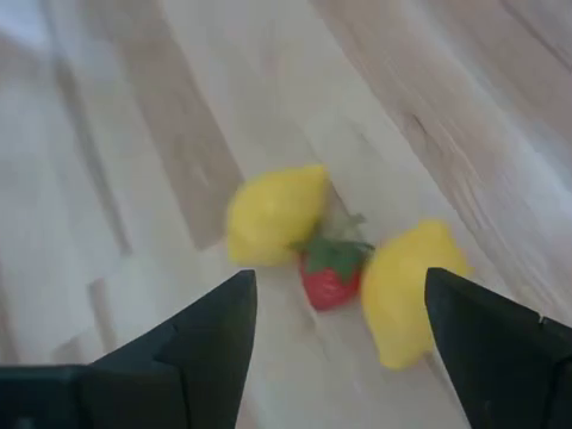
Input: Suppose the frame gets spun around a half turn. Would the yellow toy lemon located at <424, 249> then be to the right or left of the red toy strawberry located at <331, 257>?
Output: left
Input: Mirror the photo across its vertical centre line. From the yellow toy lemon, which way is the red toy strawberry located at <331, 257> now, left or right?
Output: right
